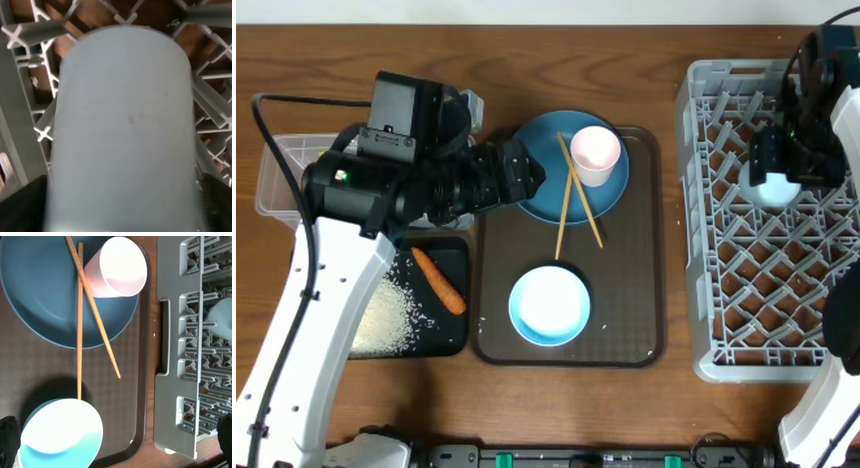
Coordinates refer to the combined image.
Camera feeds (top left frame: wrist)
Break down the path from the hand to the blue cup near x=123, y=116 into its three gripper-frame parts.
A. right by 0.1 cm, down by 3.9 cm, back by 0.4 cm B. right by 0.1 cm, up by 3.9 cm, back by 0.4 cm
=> B.
